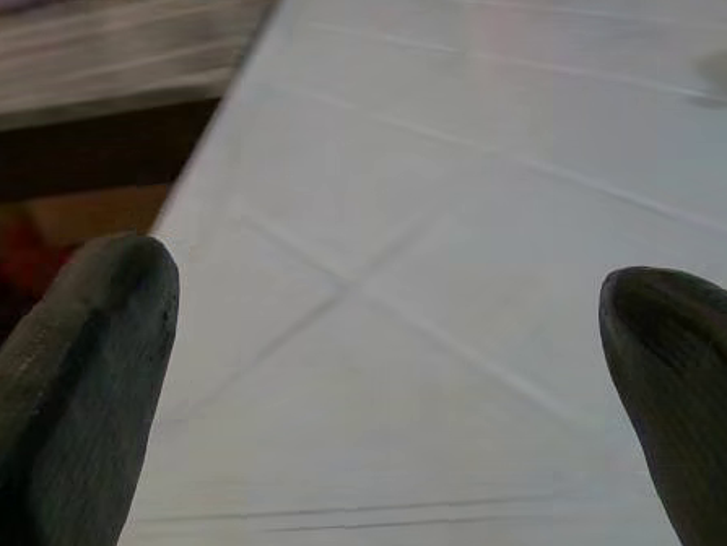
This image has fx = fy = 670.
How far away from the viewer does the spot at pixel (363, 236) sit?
26.5 cm
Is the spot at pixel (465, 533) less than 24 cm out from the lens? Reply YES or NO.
YES
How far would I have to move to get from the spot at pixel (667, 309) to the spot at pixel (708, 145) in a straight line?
23.8 cm
